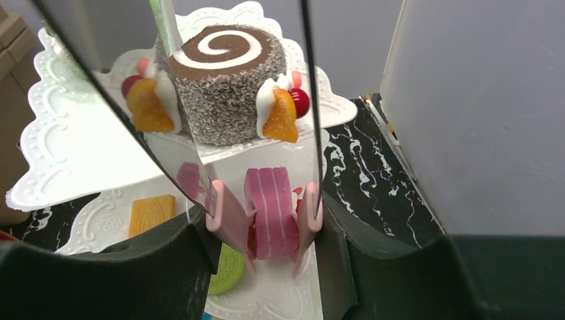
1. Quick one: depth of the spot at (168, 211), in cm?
Approx. 24.3 cm
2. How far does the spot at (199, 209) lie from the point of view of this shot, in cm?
Approx. 11.0 cm
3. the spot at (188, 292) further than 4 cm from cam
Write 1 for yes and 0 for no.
1
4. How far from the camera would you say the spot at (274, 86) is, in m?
Approx. 0.113 m
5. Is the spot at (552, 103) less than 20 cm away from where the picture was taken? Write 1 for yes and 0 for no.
0
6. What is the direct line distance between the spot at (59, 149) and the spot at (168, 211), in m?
Approx. 0.129 m
